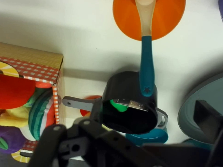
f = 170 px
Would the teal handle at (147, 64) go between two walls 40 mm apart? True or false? True
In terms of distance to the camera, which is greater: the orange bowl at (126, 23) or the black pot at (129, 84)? The black pot
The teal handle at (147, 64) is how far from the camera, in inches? 7.9 in
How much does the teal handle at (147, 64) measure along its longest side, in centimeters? 7.4 cm
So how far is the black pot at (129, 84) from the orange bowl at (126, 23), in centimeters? 12.0 cm
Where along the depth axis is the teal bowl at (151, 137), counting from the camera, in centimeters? 50.1 cm
